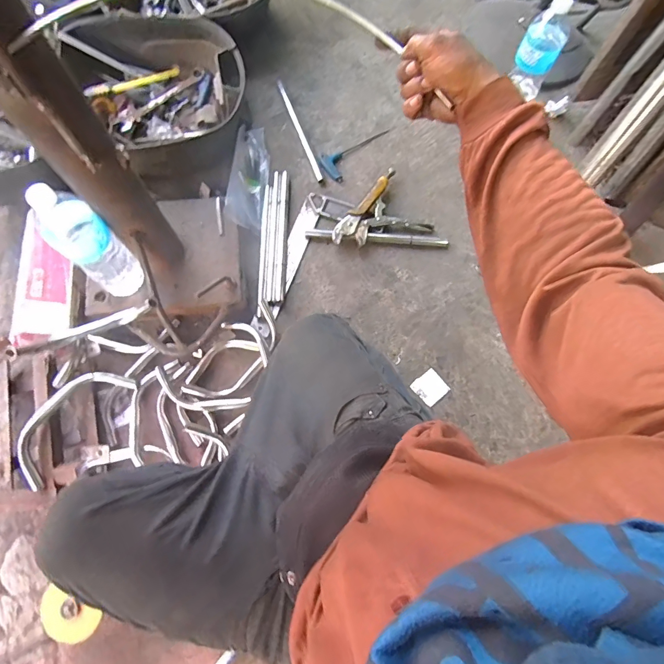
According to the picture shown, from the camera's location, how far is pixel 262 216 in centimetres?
86.3

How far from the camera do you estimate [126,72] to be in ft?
3.066

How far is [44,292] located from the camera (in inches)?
28.92

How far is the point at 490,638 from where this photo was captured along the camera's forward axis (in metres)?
0.147

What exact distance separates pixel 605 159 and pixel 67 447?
110.1 centimetres

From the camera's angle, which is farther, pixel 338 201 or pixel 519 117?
pixel 338 201

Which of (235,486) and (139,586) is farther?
(235,486)

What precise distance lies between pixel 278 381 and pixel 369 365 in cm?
14.7

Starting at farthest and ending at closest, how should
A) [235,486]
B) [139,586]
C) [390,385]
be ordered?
[390,385], [235,486], [139,586]

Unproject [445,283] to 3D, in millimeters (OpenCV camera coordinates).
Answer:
(240, -103, 844)

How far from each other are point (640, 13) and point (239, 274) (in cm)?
89.5

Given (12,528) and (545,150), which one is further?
(12,528)

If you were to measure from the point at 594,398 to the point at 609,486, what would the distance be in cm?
9.4

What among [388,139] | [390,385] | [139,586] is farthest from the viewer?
[388,139]

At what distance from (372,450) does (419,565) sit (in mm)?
189

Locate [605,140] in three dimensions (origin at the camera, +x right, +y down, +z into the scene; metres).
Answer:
(0.490, -0.343, 0.711)

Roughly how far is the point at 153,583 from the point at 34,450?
42.1 cm

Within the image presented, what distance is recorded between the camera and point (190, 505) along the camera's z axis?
1.558 ft

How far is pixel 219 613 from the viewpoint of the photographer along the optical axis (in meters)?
0.433

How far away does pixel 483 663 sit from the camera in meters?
0.142

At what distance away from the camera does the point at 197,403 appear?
0.756 metres

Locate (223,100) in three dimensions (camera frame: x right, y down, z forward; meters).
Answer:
(-0.234, -0.501, 0.858)

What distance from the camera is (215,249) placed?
81.2 cm
